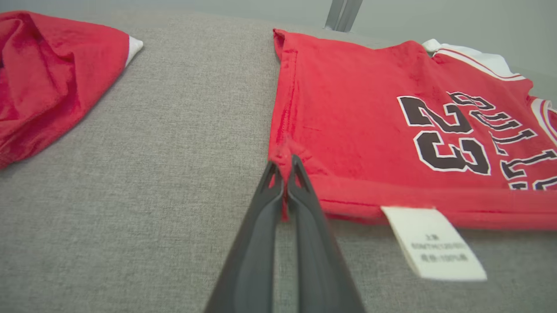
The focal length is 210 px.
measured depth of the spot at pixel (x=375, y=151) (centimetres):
19.1
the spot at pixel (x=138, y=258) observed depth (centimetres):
12.5
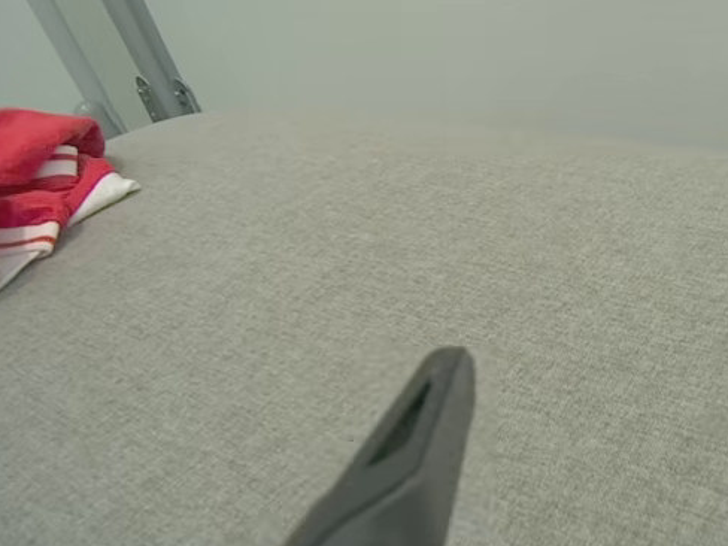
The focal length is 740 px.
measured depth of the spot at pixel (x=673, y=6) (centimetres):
57.3
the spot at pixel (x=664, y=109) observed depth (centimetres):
62.9
